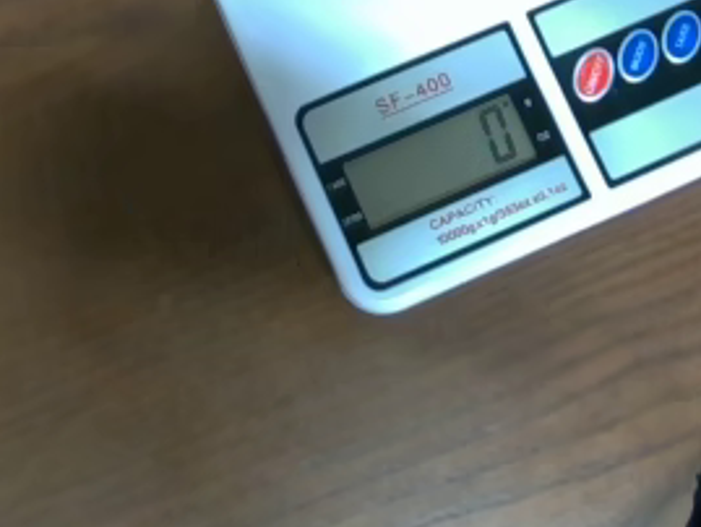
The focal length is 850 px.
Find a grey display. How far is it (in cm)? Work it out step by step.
Position in the image: (470, 147)
Edge pixels: (357, 196), (522, 124)
Size in the image = √((522 - 357)² + (196 - 124)²) = 180 px
Real size ≈ 5.1 cm
Distance from the camera = focal length · real size / size in the image = 850 · 5.1 / 180 = 24.1 cm
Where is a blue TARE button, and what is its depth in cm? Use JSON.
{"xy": [684, 30], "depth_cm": 24.3}
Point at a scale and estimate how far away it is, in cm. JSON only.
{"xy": [522, 56], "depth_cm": 24.1}
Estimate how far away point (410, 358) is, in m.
0.240
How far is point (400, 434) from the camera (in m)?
0.235
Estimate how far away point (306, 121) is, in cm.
23.7
